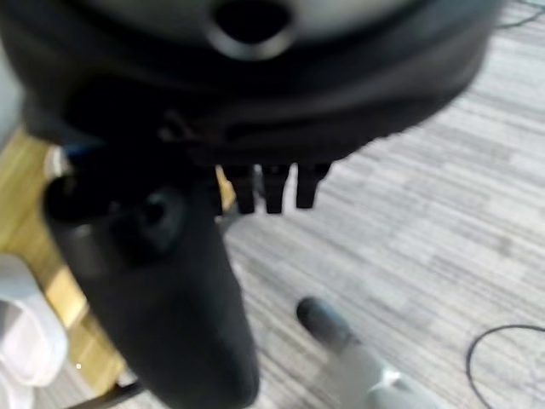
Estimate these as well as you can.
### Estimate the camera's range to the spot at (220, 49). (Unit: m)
About 0.045 metres.

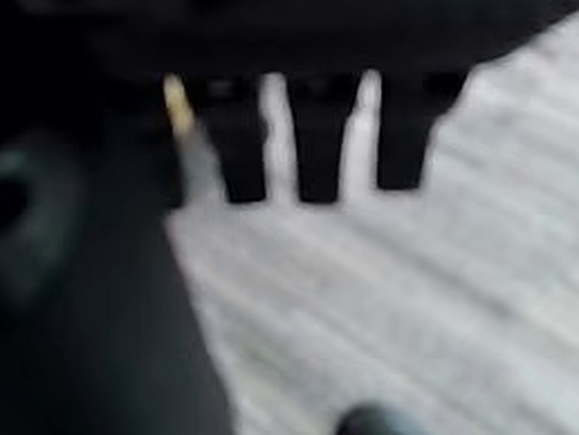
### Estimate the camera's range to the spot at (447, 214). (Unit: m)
About 0.561 metres.

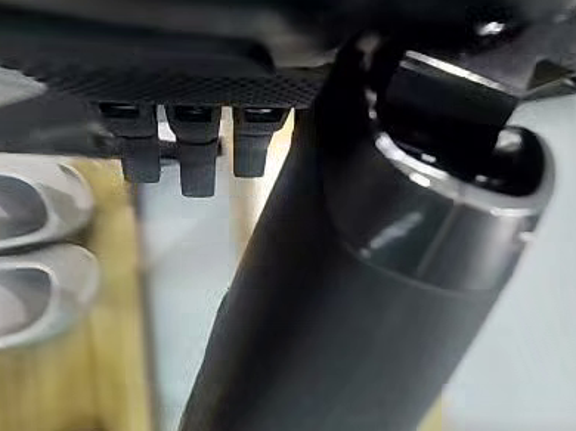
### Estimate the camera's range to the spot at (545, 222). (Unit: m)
About 0.438 metres.

